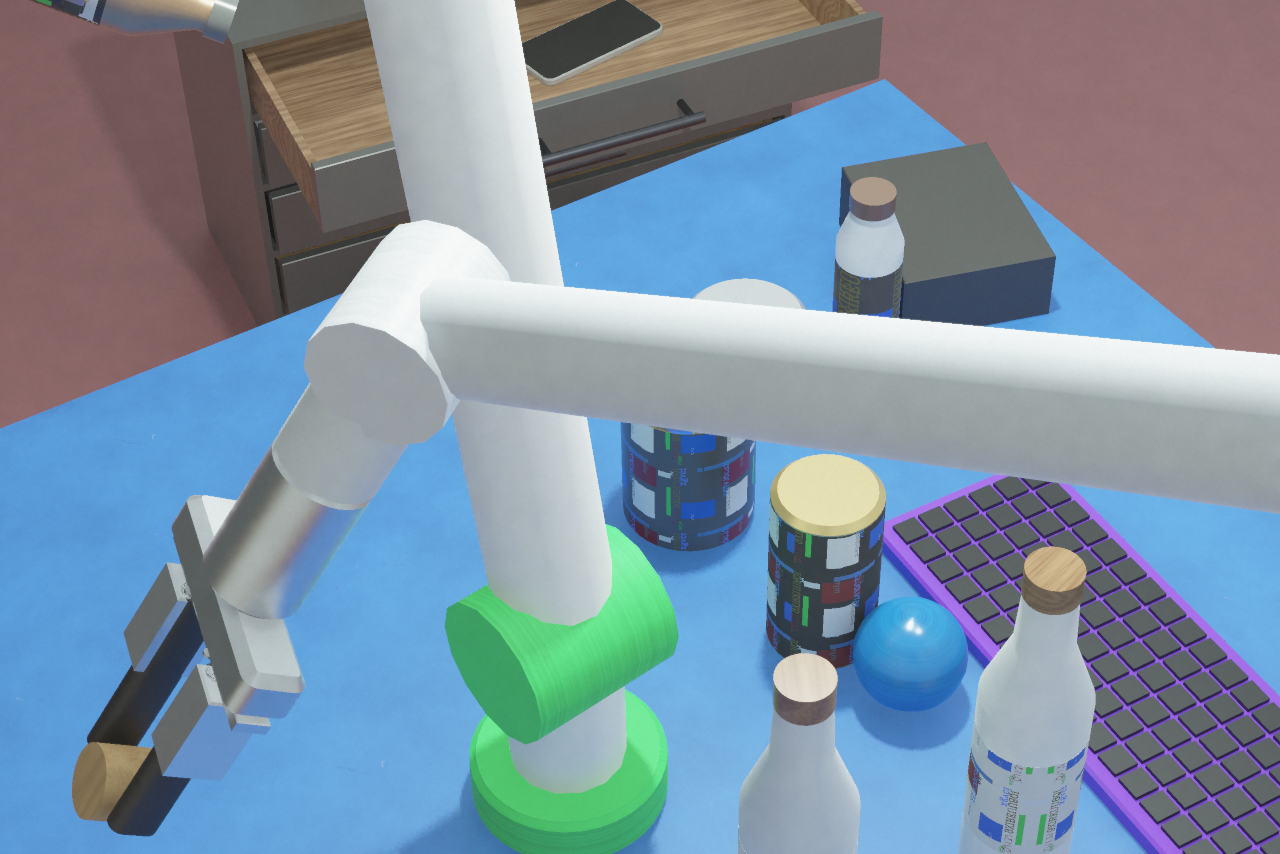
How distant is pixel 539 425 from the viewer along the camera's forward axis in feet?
3.820

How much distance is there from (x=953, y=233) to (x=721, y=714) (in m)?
0.418

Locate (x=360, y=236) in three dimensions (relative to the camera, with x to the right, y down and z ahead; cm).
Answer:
(-28.6, -19.5, 245.9)

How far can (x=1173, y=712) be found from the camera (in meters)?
1.380

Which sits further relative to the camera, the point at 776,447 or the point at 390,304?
the point at 776,447

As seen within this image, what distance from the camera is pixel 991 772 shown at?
1245 millimetres

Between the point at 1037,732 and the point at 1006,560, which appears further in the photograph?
the point at 1006,560

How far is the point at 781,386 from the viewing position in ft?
2.508

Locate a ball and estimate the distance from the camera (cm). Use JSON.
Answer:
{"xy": [910, 654], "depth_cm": 135.9}

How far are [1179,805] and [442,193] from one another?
55.8cm

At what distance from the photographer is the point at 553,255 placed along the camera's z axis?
1.136 meters

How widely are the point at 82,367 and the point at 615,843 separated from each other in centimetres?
140.6

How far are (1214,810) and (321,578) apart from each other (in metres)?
0.553

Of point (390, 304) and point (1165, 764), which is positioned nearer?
point (390, 304)

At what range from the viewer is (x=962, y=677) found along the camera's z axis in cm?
138.2

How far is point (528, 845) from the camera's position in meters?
1.322

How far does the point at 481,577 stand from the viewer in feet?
4.883

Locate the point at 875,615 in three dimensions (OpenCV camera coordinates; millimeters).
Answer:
(135, 108, 1381)
